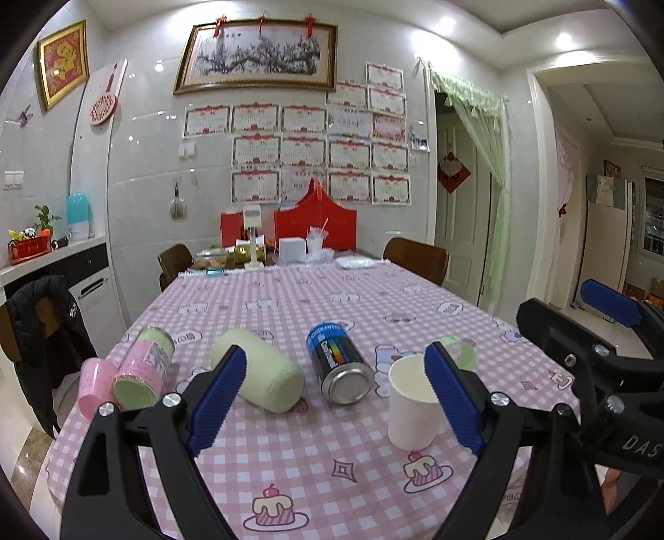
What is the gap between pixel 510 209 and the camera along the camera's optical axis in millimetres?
1835

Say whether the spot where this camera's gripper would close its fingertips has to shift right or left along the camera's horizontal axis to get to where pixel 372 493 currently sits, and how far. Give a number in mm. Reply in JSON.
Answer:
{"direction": "right", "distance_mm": 34}

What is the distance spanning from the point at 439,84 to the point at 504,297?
1914 mm

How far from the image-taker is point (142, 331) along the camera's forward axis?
302 millimetres

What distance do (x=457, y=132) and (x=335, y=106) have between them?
4.664 ft

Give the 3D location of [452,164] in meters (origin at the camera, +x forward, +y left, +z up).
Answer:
(2.114, -1.143, 1.092)

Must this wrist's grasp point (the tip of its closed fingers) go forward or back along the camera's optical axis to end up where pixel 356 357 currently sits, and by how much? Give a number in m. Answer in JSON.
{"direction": "forward", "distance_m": 0.157}

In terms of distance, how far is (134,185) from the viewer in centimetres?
105.8

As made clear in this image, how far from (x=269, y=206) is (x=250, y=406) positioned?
1224mm

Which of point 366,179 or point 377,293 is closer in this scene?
point 377,293

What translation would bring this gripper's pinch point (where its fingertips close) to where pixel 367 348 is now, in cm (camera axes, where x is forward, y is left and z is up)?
(29.0, -5.7, -8.5)

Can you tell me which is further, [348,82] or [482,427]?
[348,82]

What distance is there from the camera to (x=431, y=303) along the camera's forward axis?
1.990 ft

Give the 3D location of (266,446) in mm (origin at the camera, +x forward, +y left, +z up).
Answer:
(219, 71, -177)

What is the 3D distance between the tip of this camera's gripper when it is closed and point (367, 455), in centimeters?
17.0

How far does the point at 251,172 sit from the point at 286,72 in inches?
25.88

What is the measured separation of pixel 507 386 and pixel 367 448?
23.2cm

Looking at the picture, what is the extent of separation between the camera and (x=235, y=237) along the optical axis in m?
1.18

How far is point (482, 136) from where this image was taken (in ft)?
5.09

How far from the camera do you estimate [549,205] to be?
1.48m

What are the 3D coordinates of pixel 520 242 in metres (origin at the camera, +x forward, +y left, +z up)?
(1.793, -1.630, 0.306)

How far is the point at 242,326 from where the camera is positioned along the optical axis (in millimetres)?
482

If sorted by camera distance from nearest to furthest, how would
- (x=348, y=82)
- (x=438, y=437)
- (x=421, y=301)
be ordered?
(x=438, y=437), (x=421, y=301), (x=348, y=82)

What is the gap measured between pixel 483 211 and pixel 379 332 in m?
2.12

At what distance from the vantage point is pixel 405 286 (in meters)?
0.73

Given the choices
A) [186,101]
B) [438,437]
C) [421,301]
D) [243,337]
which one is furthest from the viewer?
[186,101]

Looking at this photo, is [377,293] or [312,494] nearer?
[312,494]
